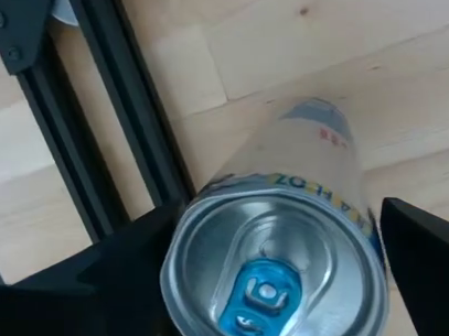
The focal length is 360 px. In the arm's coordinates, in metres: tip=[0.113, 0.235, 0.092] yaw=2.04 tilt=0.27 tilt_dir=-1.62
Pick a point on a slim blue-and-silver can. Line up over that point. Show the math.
Slim blue-and-silver can: pixel (267, 279)
Spot straight below the gripper: (276, 213)
Error right in the image ≈ 0.001 m
Error up in the image ≈ -0.011 m
Image right, in the arm's axes = (cos(yaw), sin(yaw)) = (cos(2.04), sin(2.04)) = (-0.452, 0.892)
Image up, in the arm's axes = (-sin(yaw), cos(yaw)) = (-0.892, -0.452)
Move = error right × image right + error up × image up = 0.001 × (-0.452, 0.892) + (-0.011) × (-0.892, -0.452) = (0.009, 0.006) m
Goal = tip + move = (0.113, 0.235) + (0.009, 0.006) = (0.122, 0.241) m
Distance to move = √(0.009² + 0.006²) = 0.011 m
Already lined up (within 0.02 m)? 0.011 < 0.02, so yes
